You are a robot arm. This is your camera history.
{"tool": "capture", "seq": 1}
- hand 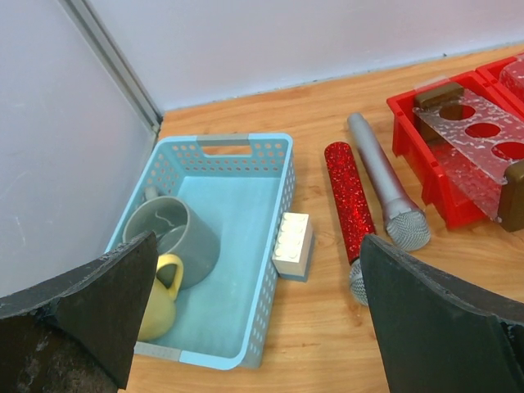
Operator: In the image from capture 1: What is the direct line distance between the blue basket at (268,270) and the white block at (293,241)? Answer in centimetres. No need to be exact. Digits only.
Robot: 4
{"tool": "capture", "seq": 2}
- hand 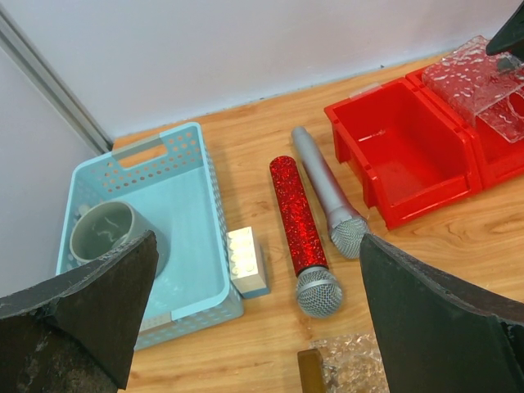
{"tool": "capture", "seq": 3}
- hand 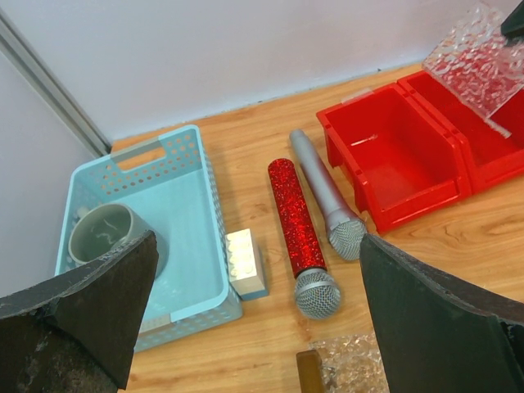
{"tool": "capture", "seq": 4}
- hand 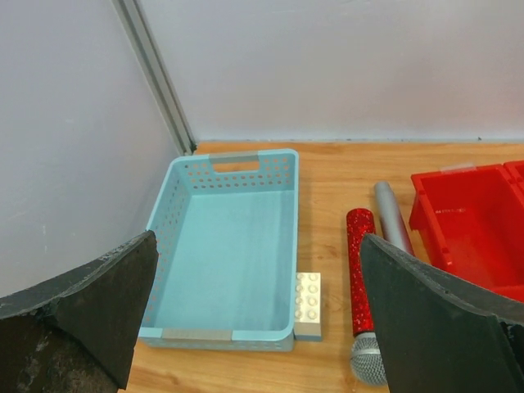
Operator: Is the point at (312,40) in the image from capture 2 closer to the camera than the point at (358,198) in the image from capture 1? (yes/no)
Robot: no
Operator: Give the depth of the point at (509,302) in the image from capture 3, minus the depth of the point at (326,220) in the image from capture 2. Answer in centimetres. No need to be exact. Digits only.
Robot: -39
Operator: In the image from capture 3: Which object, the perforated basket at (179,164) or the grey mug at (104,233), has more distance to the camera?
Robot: perforated basket
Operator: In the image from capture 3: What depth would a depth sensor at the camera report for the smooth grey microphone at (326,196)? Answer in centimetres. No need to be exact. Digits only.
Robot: 45
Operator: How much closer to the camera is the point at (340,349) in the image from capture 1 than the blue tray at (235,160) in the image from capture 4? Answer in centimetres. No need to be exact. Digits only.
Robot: 19
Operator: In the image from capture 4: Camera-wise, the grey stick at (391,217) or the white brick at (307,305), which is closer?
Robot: white brick
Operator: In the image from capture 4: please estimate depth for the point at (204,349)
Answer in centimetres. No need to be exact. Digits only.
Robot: 45
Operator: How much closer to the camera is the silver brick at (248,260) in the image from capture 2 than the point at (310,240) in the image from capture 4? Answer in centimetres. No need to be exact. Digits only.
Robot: 14
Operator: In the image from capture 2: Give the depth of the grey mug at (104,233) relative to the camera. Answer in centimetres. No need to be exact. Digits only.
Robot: 48
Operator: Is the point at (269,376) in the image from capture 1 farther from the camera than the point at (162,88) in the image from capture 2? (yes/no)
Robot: no
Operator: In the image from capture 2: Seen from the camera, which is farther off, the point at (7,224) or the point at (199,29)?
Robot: point at (199,29)
